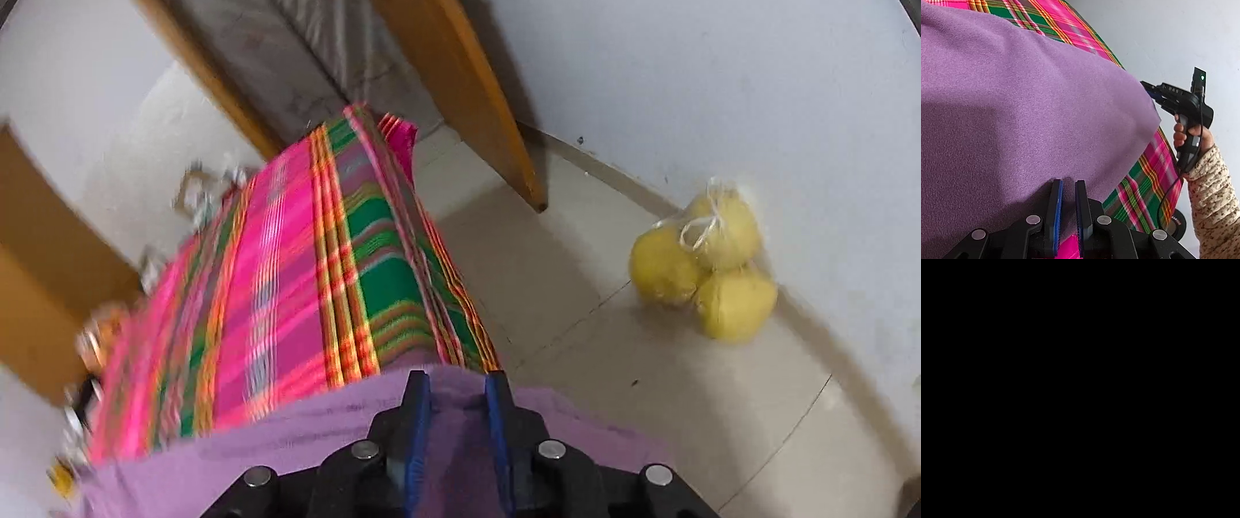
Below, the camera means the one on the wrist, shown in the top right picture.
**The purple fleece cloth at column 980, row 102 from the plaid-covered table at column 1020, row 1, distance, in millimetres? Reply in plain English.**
As the crow flies, the purple fleece cloth at column 980, row 102 to the plaid-covered table at column 1020, row 1 is 278 mm.

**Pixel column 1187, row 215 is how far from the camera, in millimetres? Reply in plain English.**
The distance from the camera to pixel column 1187, row 215 is 1012 mm.

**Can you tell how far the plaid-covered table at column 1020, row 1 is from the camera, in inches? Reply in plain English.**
From the lens, the plaid-covered table at column 1020, row 1 is about 10 in away.

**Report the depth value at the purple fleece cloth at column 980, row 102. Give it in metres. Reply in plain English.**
The range from the camera to the purple fleece cloth at column 980, row 102 is 0.11 m.

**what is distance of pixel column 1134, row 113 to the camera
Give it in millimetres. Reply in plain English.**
Looking through the camera, pixel column 1134, row 113 is about 255 mm away.

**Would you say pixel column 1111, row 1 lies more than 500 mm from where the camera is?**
yes

